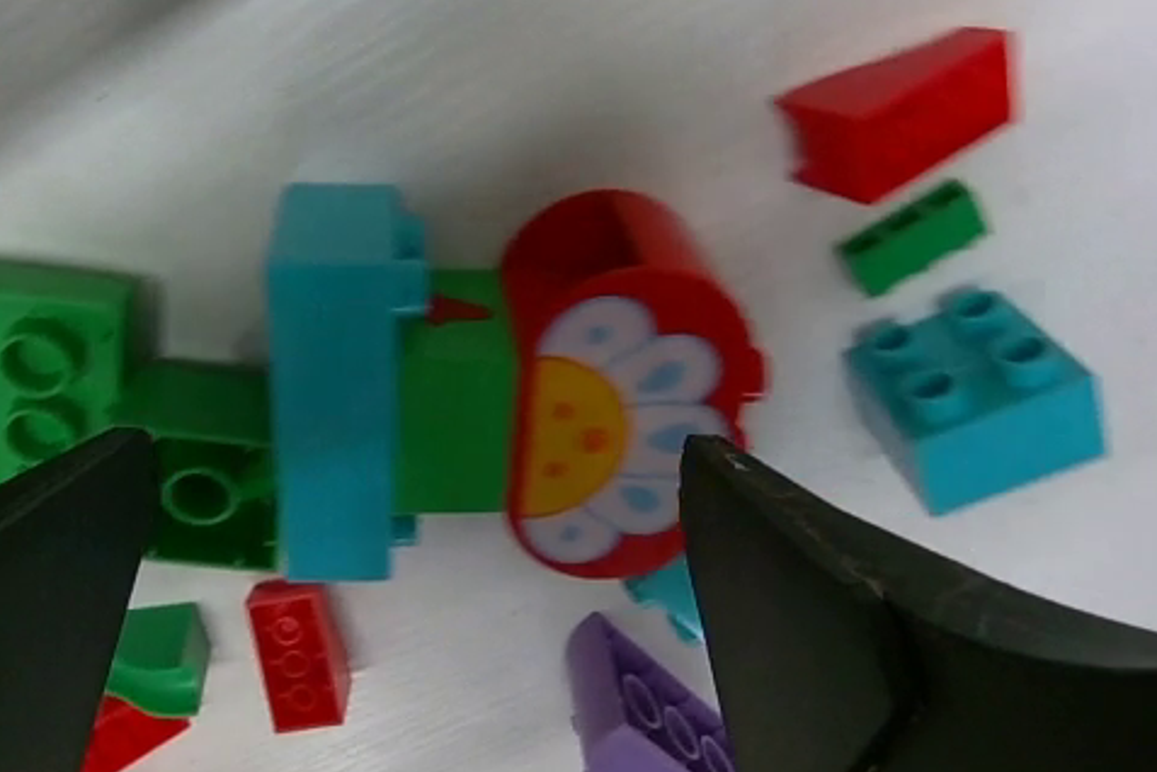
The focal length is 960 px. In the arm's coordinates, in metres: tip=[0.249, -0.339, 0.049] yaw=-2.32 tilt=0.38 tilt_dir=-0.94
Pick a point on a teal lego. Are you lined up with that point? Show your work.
Teal lego: at (973, 399)
Going straight down, the gripper lands at: (409, 431)
Error right in the picture ≈ 0.097 m
Error up in the picture ≈ 0.000 m
Picture right, in the arm's axes = (cos(yaw), sin(yaw)) = (cos(-2.32), sin(-2.32)) = (-0.681, -0.732)
Picture up, in the arm's axes = (-sin(yaw), cos(yaw)) = (0.732, -0.681)
Move = error right × picture right + error up × picture up = 0.097 × (-0.681, -0.732) + 0.000 × (0.732, -0.681) = (-0.066, -0.071) m
New position = tip + move = (0.249, -0.339) + (-0.066, -0.071) = (0.183, -0.410) m
Length of the move = √((-0.066)² + (-0.071)²) = 0.097 m
Lined up (within 0.02 m)? 0.097 ≥ 0.02, so no
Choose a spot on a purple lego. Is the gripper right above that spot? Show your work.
Purple lego: at (653, 744)
Going straight down, the gripper lands at: (409, 431)
Error right in the picture ≈ 0.051 m
Error up in the picture ≈ -0.087 m
Picture right, in the arm's axes = (cos(yaw), sin(yaw)) = (cos(-2.32), sin(-2.32)) = (-0.681, -0.732)
Picture up, in the arm's axes = (-sin(yaw), cos(yaw)) = (0.732, -0.681)
Move = error right × picture right + error up × picture up = 0.051 × (-0.681, -0.732) + (-0.087) × (0.732, -0.681) = (-0.098, 0.022) m
New position = tip + move = (0.249, -0.339) + (-0.098, 0.022) = (0.151, -0.317) m
Length of the move = √((-0.098)² + 0.022²) = 0.100 m
Lined up (within 0.02 m)? 0.100 ≥ 0.02, so no
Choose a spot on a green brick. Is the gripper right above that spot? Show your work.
Green brick: at (939, 222)
Going straight down, the gripper lands at: (409, 431)
Error right in the picture ≈ 0.095 m
Error up in the picture ≈ 0.026 m
Picture right, in the arm's axes = (cos(yaw), sin(yaw)) = (cos(-2.32), sin(-2.32)) = (-0.681, -0.732)
Picture up, in the arm's axes = (-sin(yaw), cos(yaw)) = (0.732, -0.681)
Move = error right × picture right + error up × picture up = 0.095 × (-0.681, -0.732) + 0.026 × (0.732, -0.681) = (-0.046, -0.087) m
New position = tip + move = (0.249, -0.339) + (-0.046, -0.087) = (0.203, -0.426) m
Length of the move = √((-0.046)² + (-0.087)²) = 0.098 m
Lined up (within 0.02 m)? 0.098 ≥ 0.02, so no
